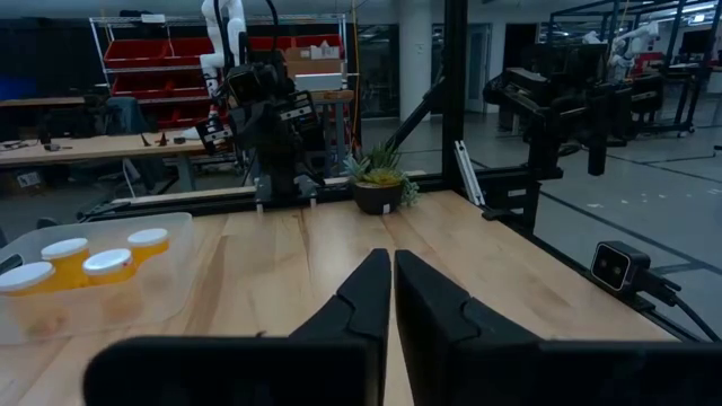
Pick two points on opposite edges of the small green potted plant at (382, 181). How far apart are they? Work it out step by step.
Real span: about 12.4 cm
Edge pixels: (372, 150), (392, 211)
Apparent span = sqrt((392 - 372)^2 + (211 - 150)^2) = 64 px
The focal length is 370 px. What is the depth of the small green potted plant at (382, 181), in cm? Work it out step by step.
Depth = focal length * real span / apparent span = 370 * 12.4 / 64 = 71.7 cm
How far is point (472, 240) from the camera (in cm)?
56.1
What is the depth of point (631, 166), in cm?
395.6
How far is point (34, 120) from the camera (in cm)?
323.1
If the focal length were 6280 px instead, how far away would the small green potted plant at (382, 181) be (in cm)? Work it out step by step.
Depth = focal length * real span / apparent span = 6280 * 12.4 / 64 = 1216.8 cm
